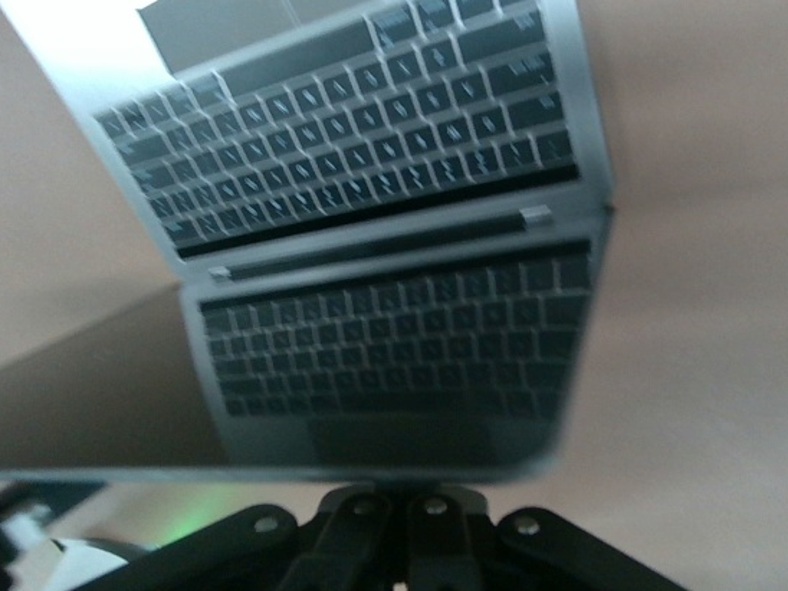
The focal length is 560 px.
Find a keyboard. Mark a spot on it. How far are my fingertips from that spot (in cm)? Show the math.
Where the fingertips would meet: pixel (417, 466), depth: about 16.4 cm
Keyboard: pixel (419, 104), depth: about 27.8 cm
Ahead = object depth - fingertip depth = 27.8 - 16.4 = 11.4 cm
Right of the fingertips: about -0.6 cm
Down from the fingertips: about -14.0 cm
Straight-line distance = sqrt(ahead^2 + right^2 + down^2) = sqrt(11.4^2 + (-0.6)^2 + (-14.0)^2) = 18.1 cm
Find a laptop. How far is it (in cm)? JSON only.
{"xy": [340, 114], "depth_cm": 29.2}
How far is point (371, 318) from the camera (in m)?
0.234
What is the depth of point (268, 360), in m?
0.209
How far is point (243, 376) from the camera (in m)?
0.196
